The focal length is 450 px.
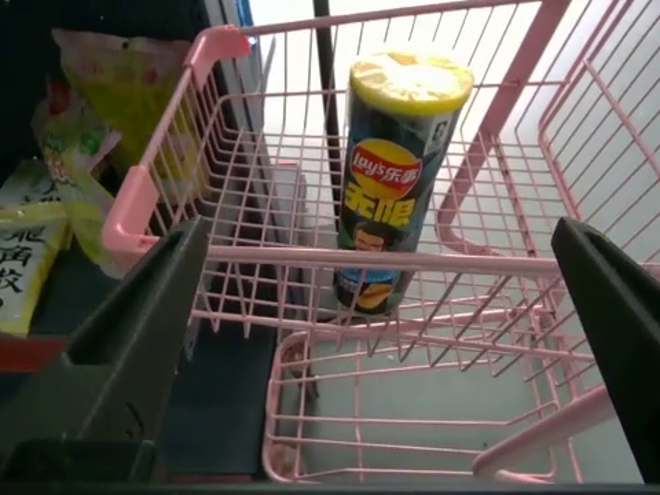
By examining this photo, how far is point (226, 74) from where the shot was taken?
48.1 centimetres

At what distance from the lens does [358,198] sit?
28.2cm

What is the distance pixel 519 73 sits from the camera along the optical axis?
19.71 inches

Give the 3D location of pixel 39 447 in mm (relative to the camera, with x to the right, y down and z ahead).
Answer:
(-40, 28, 63)

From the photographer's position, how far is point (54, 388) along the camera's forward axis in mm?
73

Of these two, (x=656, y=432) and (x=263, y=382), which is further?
(x=263, y=382)

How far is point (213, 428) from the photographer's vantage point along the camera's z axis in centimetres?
73.2

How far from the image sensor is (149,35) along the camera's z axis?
485mm

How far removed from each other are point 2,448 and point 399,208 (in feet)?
0.771

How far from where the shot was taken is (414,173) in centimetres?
25.4

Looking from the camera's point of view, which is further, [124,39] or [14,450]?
[124,39]

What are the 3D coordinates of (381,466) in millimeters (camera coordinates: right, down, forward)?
(91, 383, 784)

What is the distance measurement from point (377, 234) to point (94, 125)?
27.8 cm

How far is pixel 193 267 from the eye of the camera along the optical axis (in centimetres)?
11.4

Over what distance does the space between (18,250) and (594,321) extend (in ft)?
1.869

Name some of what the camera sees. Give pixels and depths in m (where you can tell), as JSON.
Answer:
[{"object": "pink wire shopping cart", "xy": [167, 165]}, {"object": "yellow lid", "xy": [411, 83], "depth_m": 0.229}]

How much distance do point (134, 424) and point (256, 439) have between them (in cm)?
69.8

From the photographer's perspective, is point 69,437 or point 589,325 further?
point 589,325
